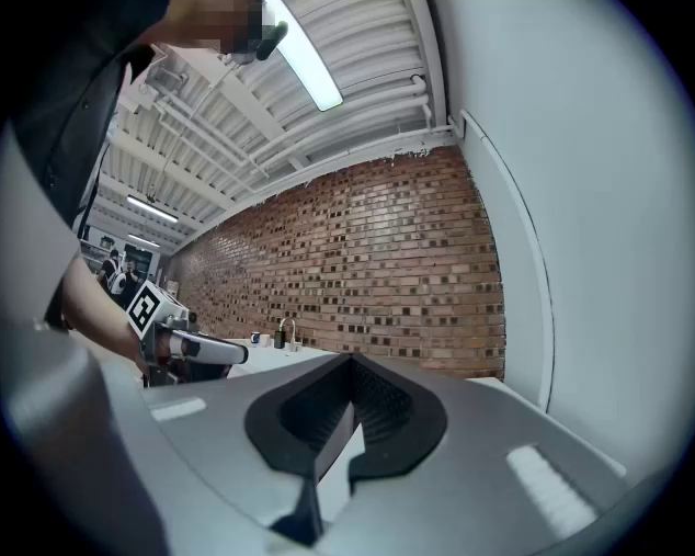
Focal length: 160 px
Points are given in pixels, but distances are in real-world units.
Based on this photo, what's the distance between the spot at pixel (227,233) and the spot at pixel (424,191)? 2.69 meters
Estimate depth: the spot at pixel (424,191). 1.05 meters
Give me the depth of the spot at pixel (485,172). 0.71 meters
